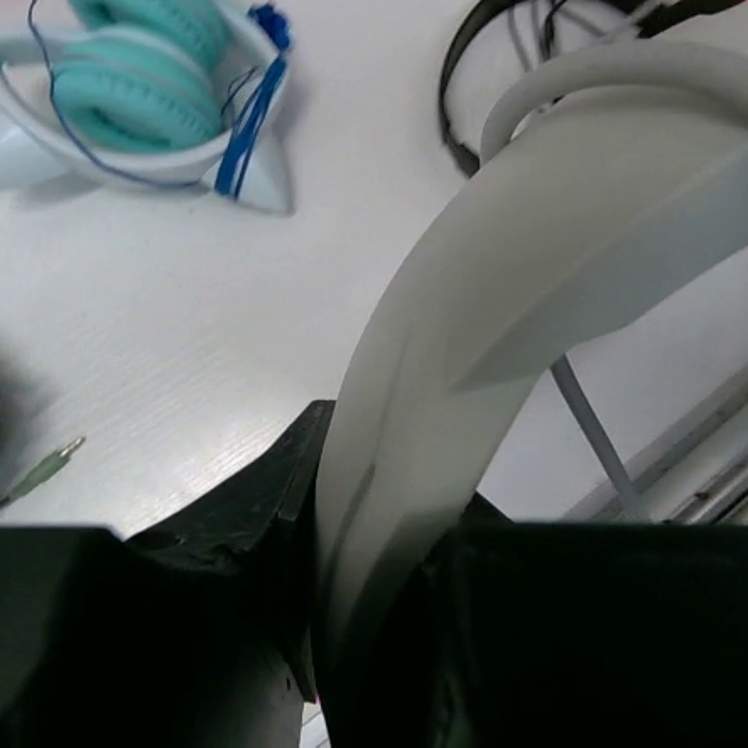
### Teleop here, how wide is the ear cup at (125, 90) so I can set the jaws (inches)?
3.1 inches.

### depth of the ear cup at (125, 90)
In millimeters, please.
337 millimeters.

